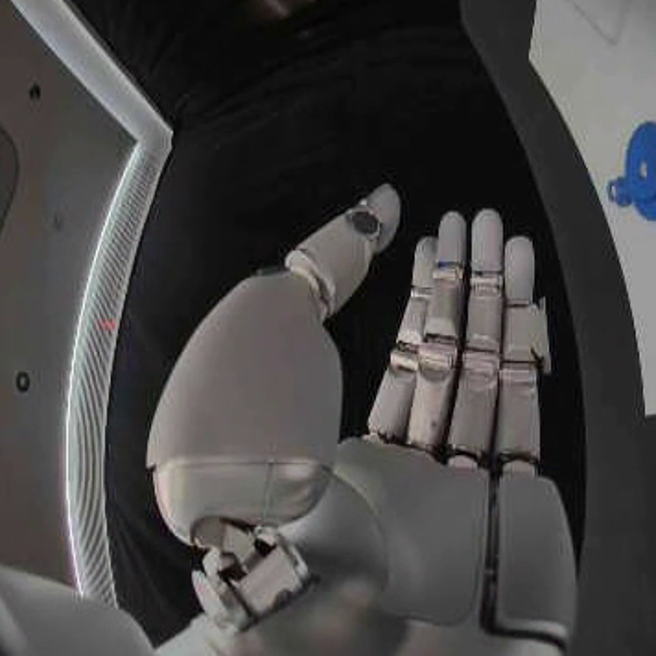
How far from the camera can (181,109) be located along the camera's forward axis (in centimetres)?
127.9

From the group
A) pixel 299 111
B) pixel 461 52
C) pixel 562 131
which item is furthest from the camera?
pixel 299 111

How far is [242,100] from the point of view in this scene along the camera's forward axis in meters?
1.108

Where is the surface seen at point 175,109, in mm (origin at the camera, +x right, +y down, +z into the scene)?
(-1068, -1136, 1276)

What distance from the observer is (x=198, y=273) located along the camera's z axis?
96.6cm

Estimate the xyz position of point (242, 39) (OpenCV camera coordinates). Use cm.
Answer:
(-47.7, -114.7, 90.2)

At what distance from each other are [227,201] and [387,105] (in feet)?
2.327

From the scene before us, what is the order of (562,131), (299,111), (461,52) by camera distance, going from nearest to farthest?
(562,131), (461,52), (299,111)

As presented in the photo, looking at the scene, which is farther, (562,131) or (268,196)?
(268,196)

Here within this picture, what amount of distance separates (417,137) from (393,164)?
113mm

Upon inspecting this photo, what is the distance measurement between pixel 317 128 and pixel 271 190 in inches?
10.36

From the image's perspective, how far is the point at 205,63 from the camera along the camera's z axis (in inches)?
39.82

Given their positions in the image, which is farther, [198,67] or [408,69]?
[198,67]

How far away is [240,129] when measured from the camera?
1047 mm

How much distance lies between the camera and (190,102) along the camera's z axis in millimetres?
1231

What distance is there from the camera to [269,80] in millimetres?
1042

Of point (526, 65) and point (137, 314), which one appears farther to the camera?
point (137, 314)

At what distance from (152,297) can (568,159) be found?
4.850 feet

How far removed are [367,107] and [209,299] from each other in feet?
2.690

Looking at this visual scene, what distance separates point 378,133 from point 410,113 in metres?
0.124

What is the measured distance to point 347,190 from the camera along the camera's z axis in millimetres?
736

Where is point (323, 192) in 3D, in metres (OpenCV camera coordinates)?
(-0.020, -0.352, 0.773)

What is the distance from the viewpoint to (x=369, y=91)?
76.6 cm
